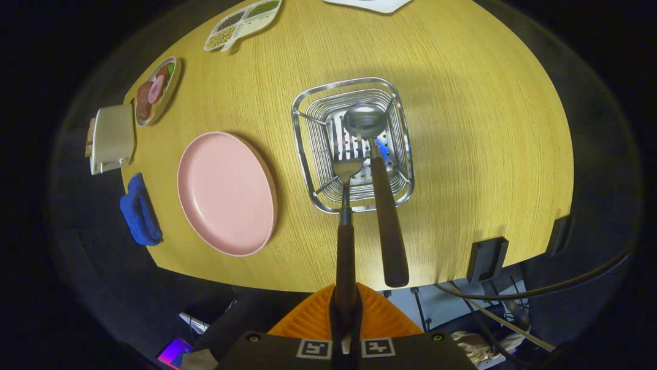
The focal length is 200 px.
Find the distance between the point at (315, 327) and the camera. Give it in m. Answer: Maybe 0.073 metres.
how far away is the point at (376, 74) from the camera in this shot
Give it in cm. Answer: Roughly 19.5 centimetres from the viewpoint.
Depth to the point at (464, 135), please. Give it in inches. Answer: The point at (464, 135) sits about 7.2 inches away.
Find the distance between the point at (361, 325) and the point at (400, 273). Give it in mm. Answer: I get 38 millimetres.
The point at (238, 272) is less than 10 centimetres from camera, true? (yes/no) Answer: No
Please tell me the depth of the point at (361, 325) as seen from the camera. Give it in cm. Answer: It's roughly 7.3 centimetres from the lens.
